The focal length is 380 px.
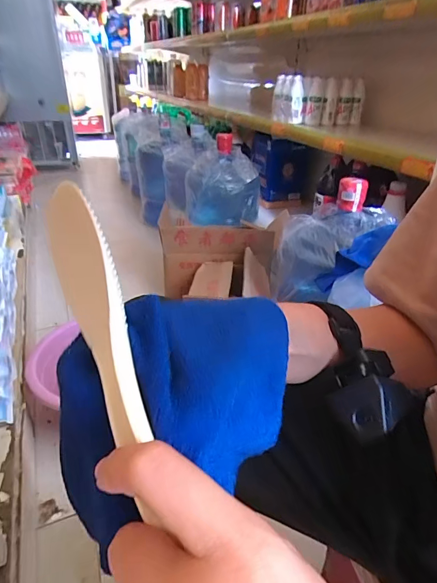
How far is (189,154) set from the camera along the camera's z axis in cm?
162.2

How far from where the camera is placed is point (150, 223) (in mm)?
1952

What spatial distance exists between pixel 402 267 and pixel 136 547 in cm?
26.4

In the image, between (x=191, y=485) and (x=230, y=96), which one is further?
(x=230, y=96)

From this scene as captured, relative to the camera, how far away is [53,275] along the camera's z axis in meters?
1.746

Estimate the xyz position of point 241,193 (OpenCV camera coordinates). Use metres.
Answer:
(0.083, -0.345, 1.316)

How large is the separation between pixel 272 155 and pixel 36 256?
1129 millimetres

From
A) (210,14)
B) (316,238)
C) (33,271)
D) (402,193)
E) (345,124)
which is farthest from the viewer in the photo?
(210,14)

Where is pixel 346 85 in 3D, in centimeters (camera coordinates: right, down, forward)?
(44.2, -71.1, 127.5)

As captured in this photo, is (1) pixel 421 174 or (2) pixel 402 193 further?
(2) pixel 402 193

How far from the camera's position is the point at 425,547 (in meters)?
0.292

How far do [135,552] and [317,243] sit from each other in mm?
732

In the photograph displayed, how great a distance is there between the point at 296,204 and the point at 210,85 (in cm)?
125.6

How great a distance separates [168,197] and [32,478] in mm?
1205

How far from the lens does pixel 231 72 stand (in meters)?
2.570

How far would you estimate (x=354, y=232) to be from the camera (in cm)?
75.5

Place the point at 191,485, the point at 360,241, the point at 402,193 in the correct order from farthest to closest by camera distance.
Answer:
the point at 402,193 > the point at 360,241 > the point at 191,485

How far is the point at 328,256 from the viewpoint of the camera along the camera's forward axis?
0.771m

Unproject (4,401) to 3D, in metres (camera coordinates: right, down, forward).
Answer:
(-0.351, 0.179, 0.645)

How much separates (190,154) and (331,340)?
1493mm

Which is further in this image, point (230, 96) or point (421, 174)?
point (230, 96)

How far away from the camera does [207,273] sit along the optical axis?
43.15 inches

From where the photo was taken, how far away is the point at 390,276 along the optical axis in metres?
0.305
